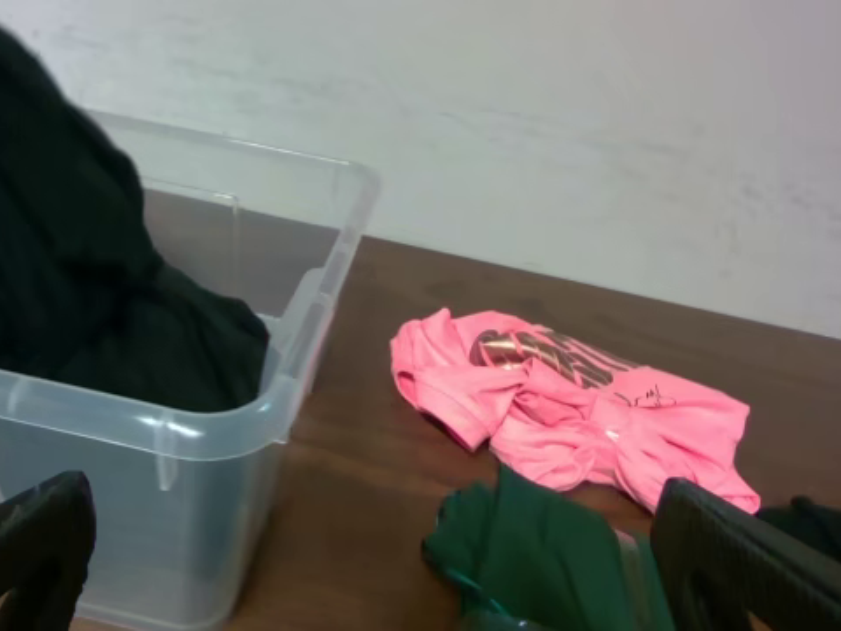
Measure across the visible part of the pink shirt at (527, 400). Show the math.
Physical span ≈ 22.2 cm
Endpoints: (393, 352), (742, 479)
Span in the image = √((742 − 393)² + (479 − 352)²) = 371 px
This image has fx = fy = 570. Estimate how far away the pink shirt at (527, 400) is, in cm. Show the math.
Depth = focal length × physical span / span in the image = 570 × 22.2 / 371 = 34.1 cm
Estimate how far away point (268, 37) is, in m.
0.54
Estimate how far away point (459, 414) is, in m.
0.34
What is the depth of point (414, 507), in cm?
31.6
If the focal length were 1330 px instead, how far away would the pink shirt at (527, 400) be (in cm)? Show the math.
Depth = focal length × physical span / span in the image = 1330 × 22.2 / 371 = 79.6 cm
